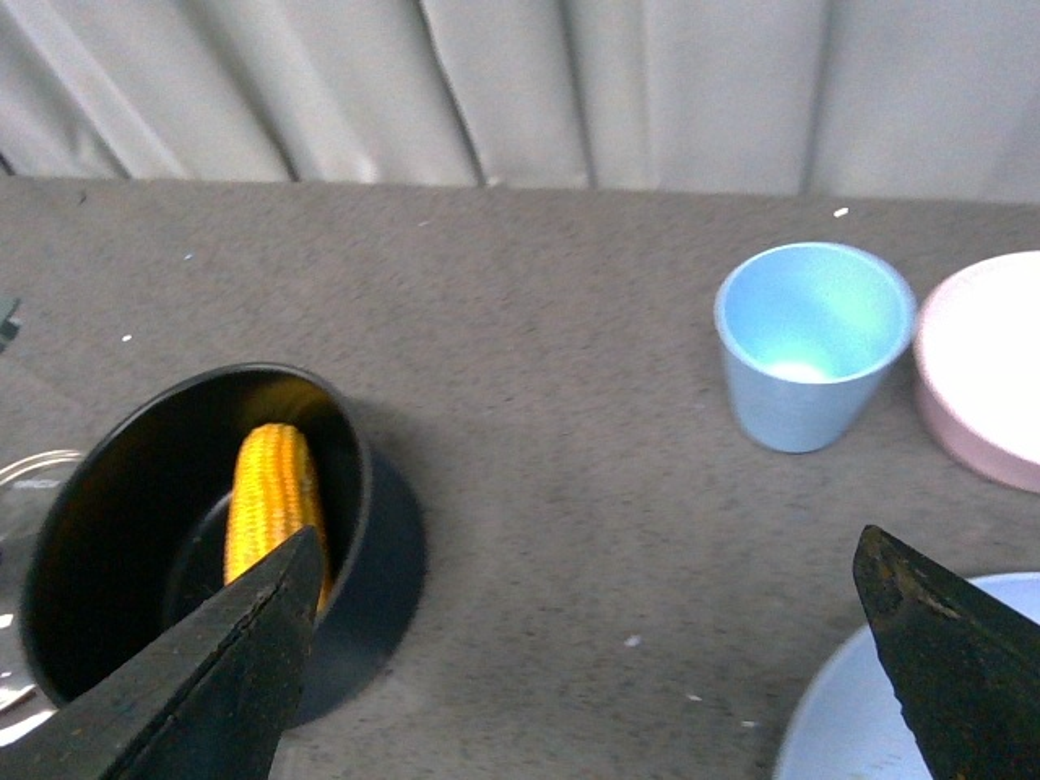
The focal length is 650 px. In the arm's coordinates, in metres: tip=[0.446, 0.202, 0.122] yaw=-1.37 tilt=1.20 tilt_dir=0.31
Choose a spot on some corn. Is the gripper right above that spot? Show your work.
Corn: pixel (277, 478)
Where the gripper would land: (675, 768)
Gap right in the image ≈ -0.183 m
Gap up in the image ≈ 0.130 m
Image right, in the arm's axes = (cos(yaw), sin(yaw)) = (cos(-1.37), sin(-1.37)) = (0.199, -0.980)
Image up, in the arm's axes = (-sin(yaw), cos(yaw)) = (0.980, 0.199)
Move = gap right × image right + gap up × image up = -0.183 × (0.199, -0.980) + 0.130 × (0.980, 0.199) = (0.091, 0.205) m
New position = tip + move = (0.446, 0.202) + (0.091, 0.205) = (0.537, 0.407) m
Length of the move = √(0.091² + 0.205²) = 0.224 m
Lined up (within 0.02 m)? 0.224 ≥ 0.02, so no
